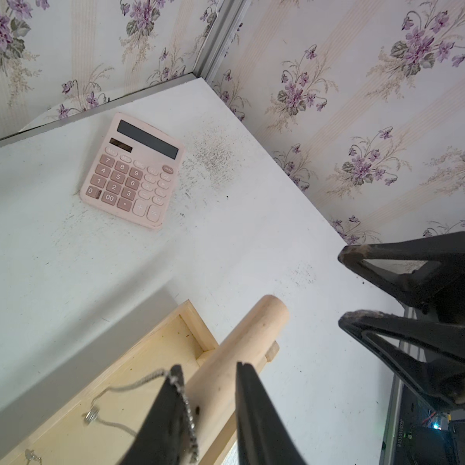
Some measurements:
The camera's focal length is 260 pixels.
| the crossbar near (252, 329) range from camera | 12.2 centimetres |
